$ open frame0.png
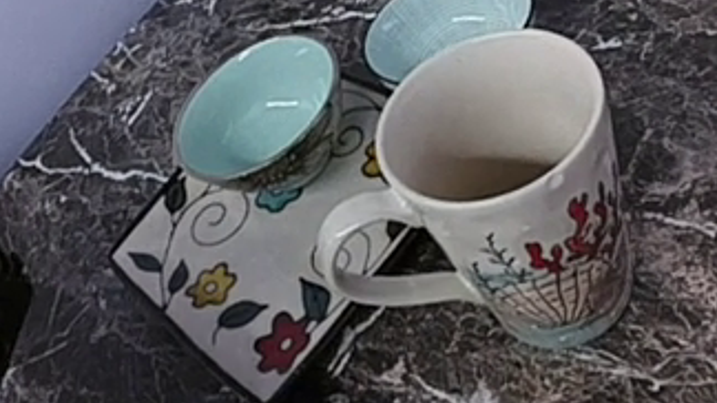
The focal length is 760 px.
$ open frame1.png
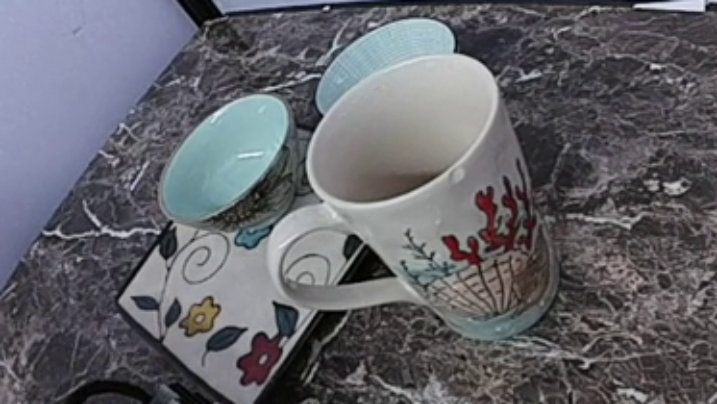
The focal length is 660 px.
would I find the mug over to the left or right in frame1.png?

Right.

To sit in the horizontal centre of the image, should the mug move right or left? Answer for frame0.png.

Left.

